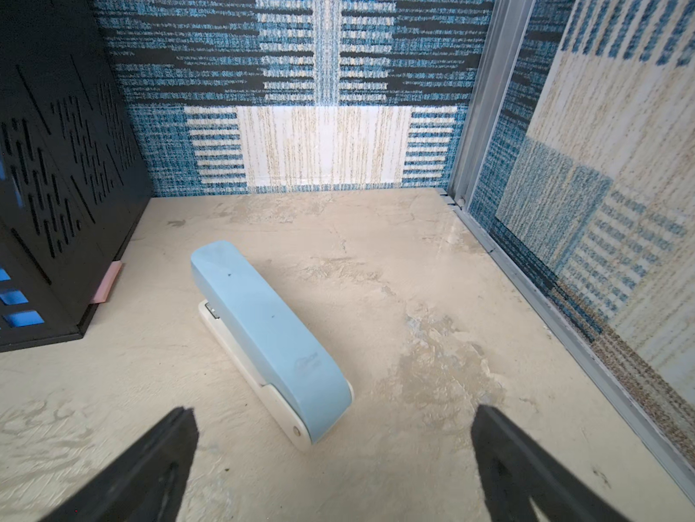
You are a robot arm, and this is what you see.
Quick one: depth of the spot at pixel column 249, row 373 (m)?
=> 0.205 m
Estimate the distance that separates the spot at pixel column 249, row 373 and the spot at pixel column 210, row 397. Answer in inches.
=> 1.3 in
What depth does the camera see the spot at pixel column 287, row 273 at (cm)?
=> 30.9 cm
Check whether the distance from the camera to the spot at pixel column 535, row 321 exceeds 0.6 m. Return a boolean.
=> false
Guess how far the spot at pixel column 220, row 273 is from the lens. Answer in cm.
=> 20.6 cm
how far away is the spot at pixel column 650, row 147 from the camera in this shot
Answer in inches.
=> 10.0 in
